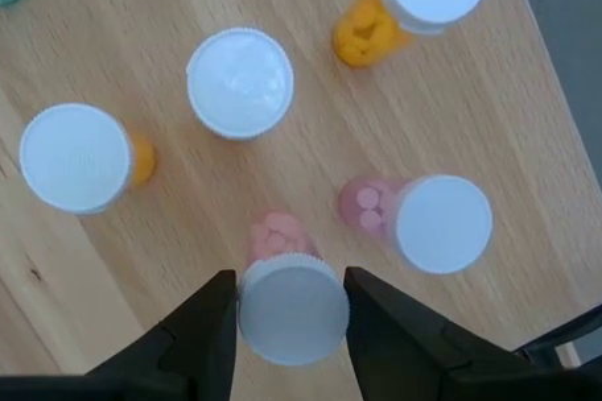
If the photo is rotated 90 degrees clockwise, which ends up farther right: the round white cap near (74, 144) or the small orange bottle near (408, 5)? the small orange bottle
After rotating the photo 90 degrees counterclockwise, is the small orange bottle near (408, 5) higher or lower than the round white cap near (74, 144)? higher
If you cut out the round white cap near (74, 144) and the small orange bottle near (408, 5) and pasted them in a row keeping their left-to-right order, which would be leftmost, the small orange bottle near (408, 5) or the round white cap near (74, 144)? the round white cap
